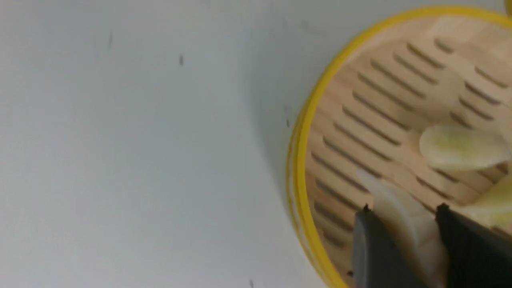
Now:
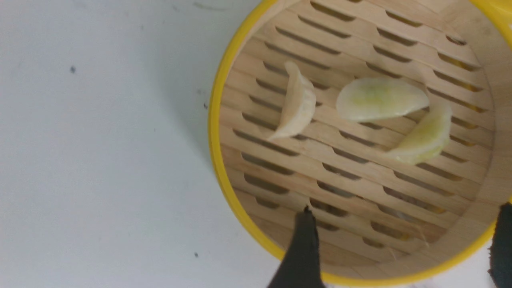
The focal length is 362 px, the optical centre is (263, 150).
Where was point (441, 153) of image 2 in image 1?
out of view
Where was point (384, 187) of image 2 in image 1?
hidden
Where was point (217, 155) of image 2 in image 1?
[299, 169]
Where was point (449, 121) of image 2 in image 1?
out of view
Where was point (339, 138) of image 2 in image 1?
[415, 183]
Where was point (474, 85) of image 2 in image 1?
out of view
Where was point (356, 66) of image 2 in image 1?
[440, 113]
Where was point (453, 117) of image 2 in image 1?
out of view
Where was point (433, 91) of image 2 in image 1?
out of view
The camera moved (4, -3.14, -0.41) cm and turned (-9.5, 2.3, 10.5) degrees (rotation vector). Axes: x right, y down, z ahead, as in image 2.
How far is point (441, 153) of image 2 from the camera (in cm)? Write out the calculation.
Match in image 1: out of view, so can't triangulate
Depth by eye ≈ 27.0 cm
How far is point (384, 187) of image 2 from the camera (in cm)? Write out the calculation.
Match in image 1: hidden, so can't triangulate
Depth by eye ≈ 26.5 cm
